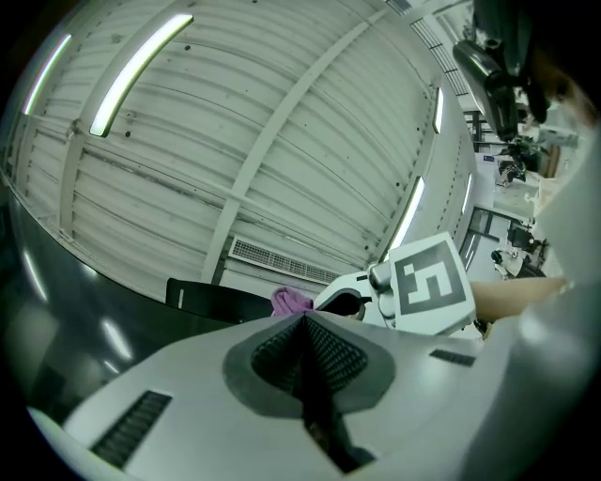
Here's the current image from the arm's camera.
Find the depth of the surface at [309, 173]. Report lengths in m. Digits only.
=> 1.253
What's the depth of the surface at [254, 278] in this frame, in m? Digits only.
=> 1.110
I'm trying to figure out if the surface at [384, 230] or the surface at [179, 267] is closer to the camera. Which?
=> surface at [179, 267]
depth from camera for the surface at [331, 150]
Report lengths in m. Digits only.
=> 1.239
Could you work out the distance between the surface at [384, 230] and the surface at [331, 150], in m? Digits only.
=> 1.296
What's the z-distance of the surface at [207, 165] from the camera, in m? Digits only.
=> 0.944
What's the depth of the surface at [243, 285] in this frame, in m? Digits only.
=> 1.064
